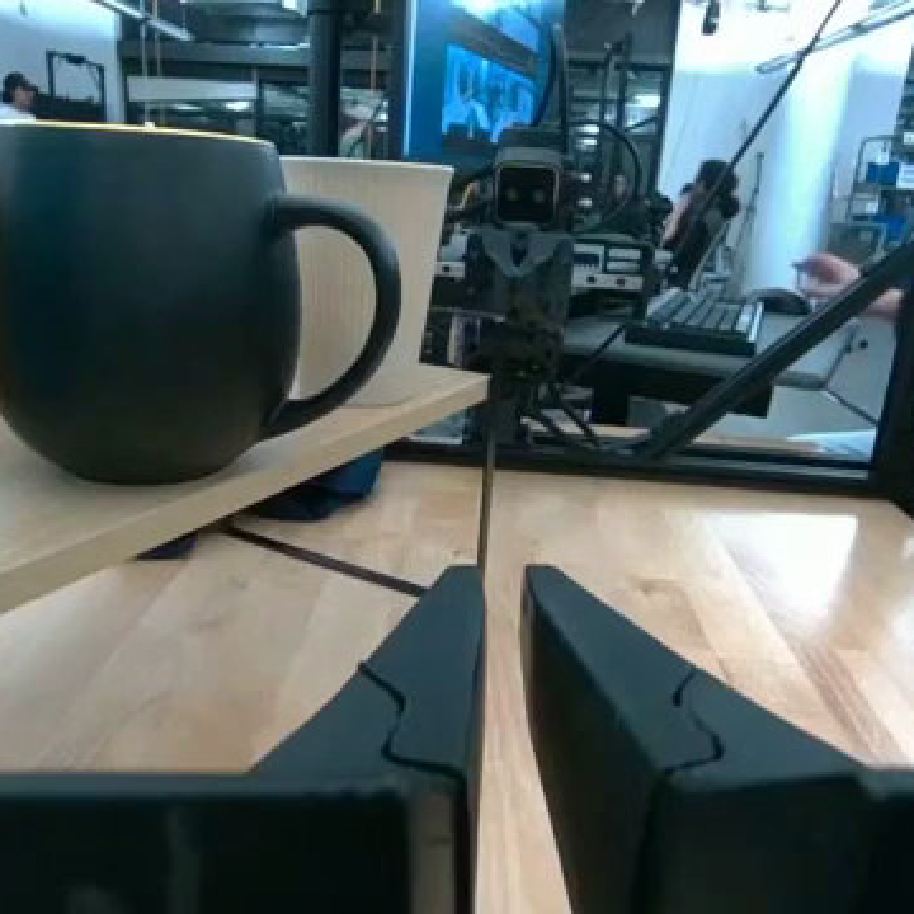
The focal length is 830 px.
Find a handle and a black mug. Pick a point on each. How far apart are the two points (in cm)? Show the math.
Handle: pixel (300, 211), depth ≈ 25.3 cm
Black mug: pixel (135, 219), depth ≈ 22.4 cm
Difference in the image plane ≈ 4.2 cm
Depth difference = 25.3 − 22.4 = 2.9 cm
Straight-line distance = √(difference in the image plane² + depth difference²) = √(4.2² + 2.9²) = 5.1 cm
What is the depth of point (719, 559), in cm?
60.7
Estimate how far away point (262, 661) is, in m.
0.45
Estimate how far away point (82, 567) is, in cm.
23.0
